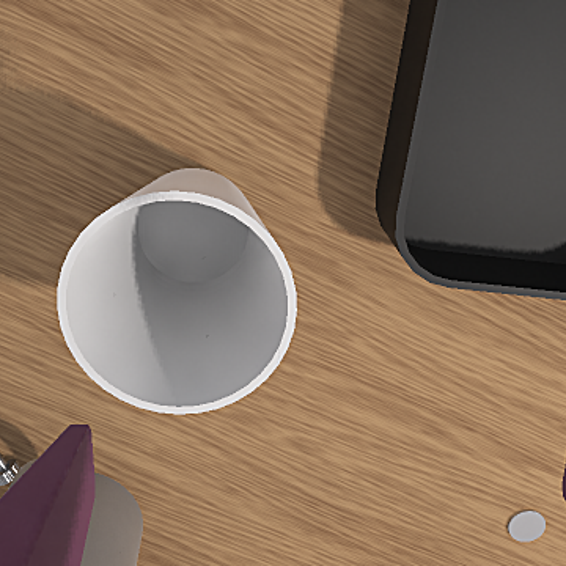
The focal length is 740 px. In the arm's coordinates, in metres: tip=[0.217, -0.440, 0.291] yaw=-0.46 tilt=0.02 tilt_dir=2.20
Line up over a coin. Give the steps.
Coin: pixel (525, 525)
Going straight down, the gripper lands at: (274, 191)
Gap right in the image ≈ 0.140 m
Gap up in the image ≈ -0.185 m
Image right, in the arm's axes = (cos(yaw), sin(yaw)) = (cos(-0.46), sin(-0.46)) = (0.896, -0.444)
Image up, in the arm's axes = (-sin(yaw), cos(yaw)) = (0.444, 0.896)
Move = gap right × image right + gap up × image up = 0.140 × (0.896, -0.444) + (-0.185) × (0.444, 0.896) = (0.043, -0.228) m
Goal = tip + move = (0.217, -0.440) + (0.043, -0.228) = (0.260, -0.668) m
Length of the move = √(0.043² + (-0.228)²) = 0.232 m
Lined up before the move (within 0.02 m)? 0.232 ≥ 0.02, so no
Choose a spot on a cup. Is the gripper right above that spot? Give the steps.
Cup: pixel (178, 296)
Going straight down, the gripper lands at: (274, 191)
Gap right in the image ≈ -0.044 m
Gap up in the image ≈ -0.045 m
Image right, in the arm's axes = (cos(yaw), sin(yaw)) = (cos(-0.46), sin(-0.46)) = (0.896, -0.444)
Image up, in the arm's axes = (-sin(yaw), cos(yaw)) = (0.444, 0.896)
Move = gap right × image right + gap up × image up = -0.044 × (0.896, -0.444) + (-0.045) × (0.444, 0.896) = (-0.059, -0.021) m
Goal = tip + move = (0.217, -0.440) + (-0.059, -0.021) = (0.158, -0.461) m
Length of the move = √((-0.059)² + (-0.021)²) = 0.063 m
Lined up (within 0.02 m)? 0.063 ≥ 0.02, so no
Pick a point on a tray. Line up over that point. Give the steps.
Tray: pixel (557, 143)
Going straight down, the gripper lands at: (274, 191)
Gap right in the image ≈ 0.127 m
Gap up in the image ≈ 0.021 m
Image right, in the arm's axes = (cos(yaw), sin(yaw)) = (cos(-0.46), sin(-0.46)) = (0.896, -0.444)
Image up, in the arm's axes = (-sin(yaw), cos(yaw)) = (0.444, 0.896)
Move = gap right × image right + gap up × image up = 0.127 × (0.896, -0.444) + 0.021 × (0.444, 0.896) = (0.123, -0.038) m
Goal = tip + move = (0.217, -0.440) + (0.123, -0.038) = (0.340, -0.478) m
Length of the move = √(0.123² + (-0.038)²) = 0.129 m
Lined up before the move (within 0.02 m)? 0.129 ≥ 0.02, so no
